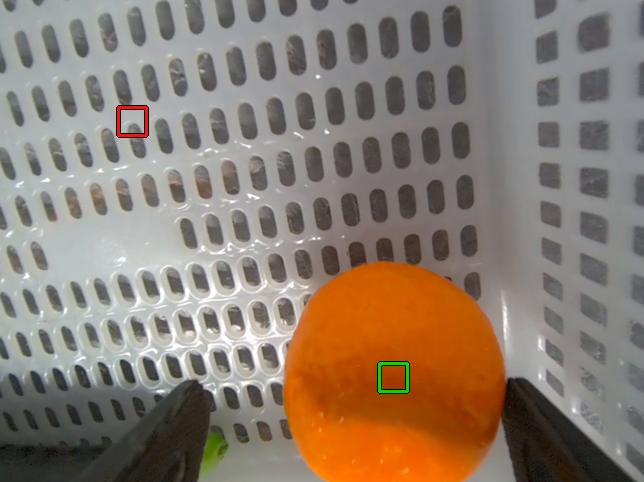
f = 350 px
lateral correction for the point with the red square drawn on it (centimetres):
7.3 to the left
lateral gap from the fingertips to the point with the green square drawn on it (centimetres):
1.0 to the right
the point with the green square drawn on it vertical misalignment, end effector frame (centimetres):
1.9 up
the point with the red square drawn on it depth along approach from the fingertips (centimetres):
5.8
